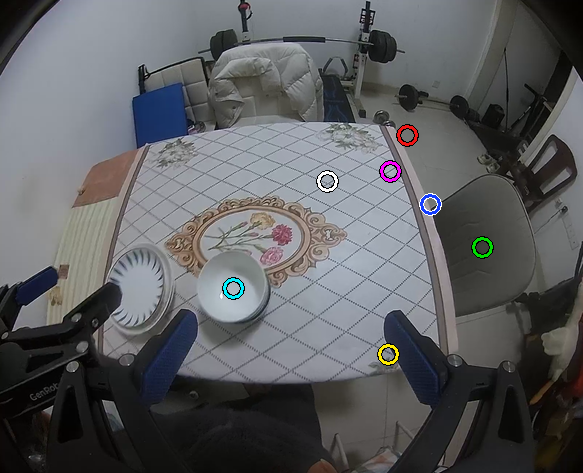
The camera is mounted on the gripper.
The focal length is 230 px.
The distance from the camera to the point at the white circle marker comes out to 531 mm.
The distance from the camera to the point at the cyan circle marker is 376 mm.
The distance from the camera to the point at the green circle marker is 472 mm.
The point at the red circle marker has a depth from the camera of 1657 mm.
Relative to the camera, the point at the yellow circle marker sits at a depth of 359 mm.
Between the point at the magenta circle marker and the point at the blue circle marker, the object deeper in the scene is the point at the blue circle marker.
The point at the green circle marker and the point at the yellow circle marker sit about 427 mm from each other.
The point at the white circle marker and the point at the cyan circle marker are 330 mm apart.
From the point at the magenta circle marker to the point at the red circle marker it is 1532 mm.
